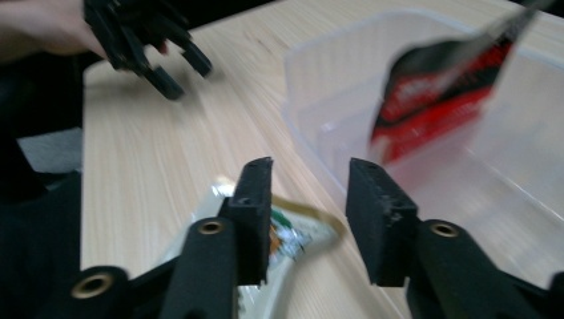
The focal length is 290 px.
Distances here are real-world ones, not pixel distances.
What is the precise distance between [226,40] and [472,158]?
0.378 m

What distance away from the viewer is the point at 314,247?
205mm

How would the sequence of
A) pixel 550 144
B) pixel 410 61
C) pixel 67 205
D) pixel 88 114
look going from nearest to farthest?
pixel 410 61 → pixel 550 144 → pixel 67 205 → pixel 88 114

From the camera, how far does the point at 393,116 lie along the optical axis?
15.8cm

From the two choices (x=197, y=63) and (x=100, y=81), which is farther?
(x=100, y=81)

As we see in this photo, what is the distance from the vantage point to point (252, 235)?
0.073 meters

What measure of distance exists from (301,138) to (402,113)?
0.085 meters

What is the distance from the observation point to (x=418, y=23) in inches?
9.63

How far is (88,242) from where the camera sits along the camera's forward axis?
24.8 cm

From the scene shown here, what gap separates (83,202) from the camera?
27.7 cm

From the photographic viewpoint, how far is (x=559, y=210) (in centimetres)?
20.5

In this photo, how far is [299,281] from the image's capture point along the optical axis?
0.203 meters

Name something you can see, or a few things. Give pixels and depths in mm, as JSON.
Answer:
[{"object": "box", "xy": [319, 125], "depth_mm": 255}, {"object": "pouch", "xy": [293, 233], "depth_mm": 204}, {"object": "packet", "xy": [439, 100], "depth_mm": 166}]

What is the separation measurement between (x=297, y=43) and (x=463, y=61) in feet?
1.014

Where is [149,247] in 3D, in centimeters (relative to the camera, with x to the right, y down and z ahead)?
(-10.8, 7.3, 23.7)

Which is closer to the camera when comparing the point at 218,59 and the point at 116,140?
the point at 116,140

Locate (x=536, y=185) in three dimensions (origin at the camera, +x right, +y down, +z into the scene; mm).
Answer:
(187, 19, 211)
